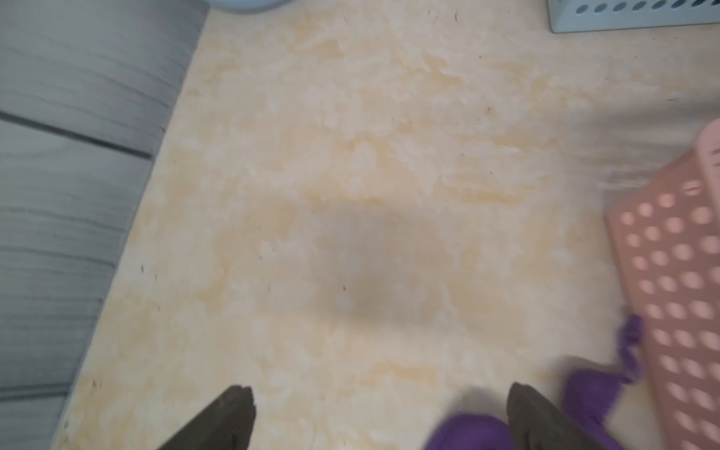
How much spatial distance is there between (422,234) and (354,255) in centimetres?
5.9

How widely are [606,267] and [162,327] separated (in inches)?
13.83

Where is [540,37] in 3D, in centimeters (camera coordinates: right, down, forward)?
(17.1, -16.6, 25.8)

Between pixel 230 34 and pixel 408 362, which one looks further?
pixel 230 34

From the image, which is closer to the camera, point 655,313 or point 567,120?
point 655,313

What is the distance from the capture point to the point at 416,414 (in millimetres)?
185

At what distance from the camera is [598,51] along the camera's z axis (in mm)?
247

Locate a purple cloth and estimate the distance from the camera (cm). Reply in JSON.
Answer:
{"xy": [469, 440], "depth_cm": 16.5}

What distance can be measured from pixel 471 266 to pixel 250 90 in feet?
0.871

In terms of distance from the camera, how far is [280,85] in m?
0.283

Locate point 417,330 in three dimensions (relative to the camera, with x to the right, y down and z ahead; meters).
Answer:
(0.044, 0.075, 0.201)

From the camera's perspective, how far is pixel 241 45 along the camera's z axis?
0.303 m

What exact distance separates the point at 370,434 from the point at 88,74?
1.241ft

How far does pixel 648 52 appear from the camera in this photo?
24.1 centimetres

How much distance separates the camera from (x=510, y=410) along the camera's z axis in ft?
0.287

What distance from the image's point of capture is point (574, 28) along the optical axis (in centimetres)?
23.4

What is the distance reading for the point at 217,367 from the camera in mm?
210
